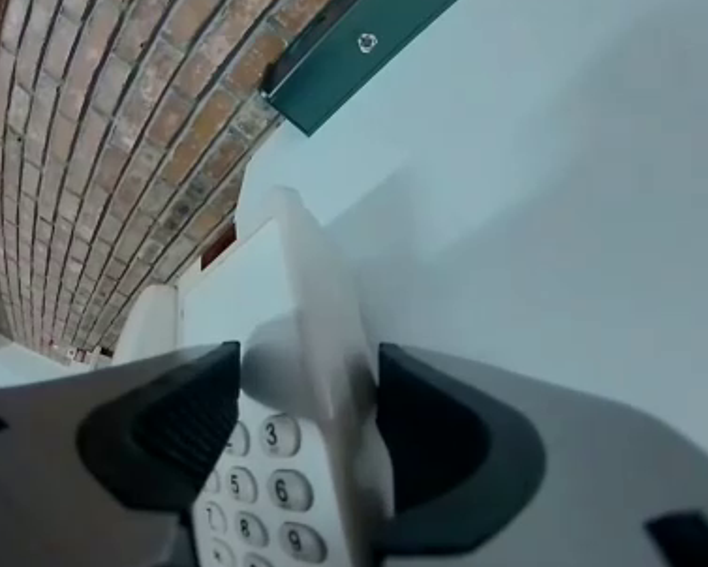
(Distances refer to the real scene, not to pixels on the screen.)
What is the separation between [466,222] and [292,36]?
37.3cm

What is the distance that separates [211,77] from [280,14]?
5.86 inches

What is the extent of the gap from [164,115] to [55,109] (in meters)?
0.242

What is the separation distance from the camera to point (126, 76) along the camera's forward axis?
282 mm

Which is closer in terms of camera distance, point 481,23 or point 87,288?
point 481,23

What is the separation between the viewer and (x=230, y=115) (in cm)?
38.3

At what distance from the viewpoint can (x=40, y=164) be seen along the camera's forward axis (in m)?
0.356

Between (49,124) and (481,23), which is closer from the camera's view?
(481,23)

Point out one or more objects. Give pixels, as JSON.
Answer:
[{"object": "keypad", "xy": [275, 490]}]

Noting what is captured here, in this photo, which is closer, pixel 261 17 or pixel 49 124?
pixel 261 17

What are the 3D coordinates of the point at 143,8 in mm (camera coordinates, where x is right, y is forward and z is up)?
(-292, 209, 378)

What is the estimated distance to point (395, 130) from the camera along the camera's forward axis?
218mm

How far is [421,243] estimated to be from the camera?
7.16 inches

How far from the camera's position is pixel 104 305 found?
0.817 meters

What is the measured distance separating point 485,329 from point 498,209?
6.7cm

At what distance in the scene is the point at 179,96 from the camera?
33.6 centimetres

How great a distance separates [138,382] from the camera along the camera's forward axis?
2.26 inches

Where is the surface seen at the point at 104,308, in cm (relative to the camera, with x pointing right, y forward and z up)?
(-91.2, 83.9, -14.9)
